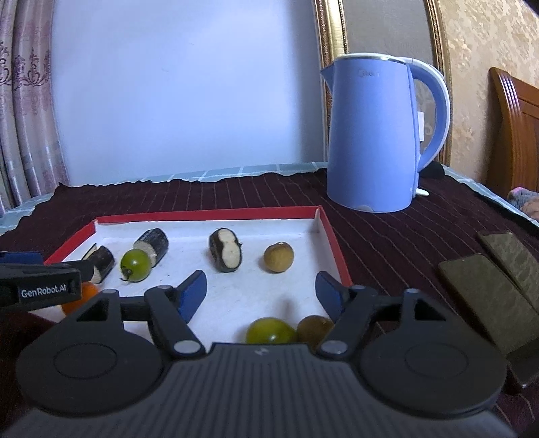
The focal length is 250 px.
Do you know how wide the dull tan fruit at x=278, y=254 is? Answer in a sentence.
From the image, the width of the dull tan fruit at x=278, y=254 is estimated at 1.1 inches.
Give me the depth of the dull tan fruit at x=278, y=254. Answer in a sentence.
The distance from the camera to the dull tan fruit at x=278, y=254 is 8.9 inches.
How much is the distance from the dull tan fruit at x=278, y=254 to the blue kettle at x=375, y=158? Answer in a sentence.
As the crow flies, the dull tan fruit at x=278, y=254 to the blue kettle at x=375, y=158 is 8.1 inches.
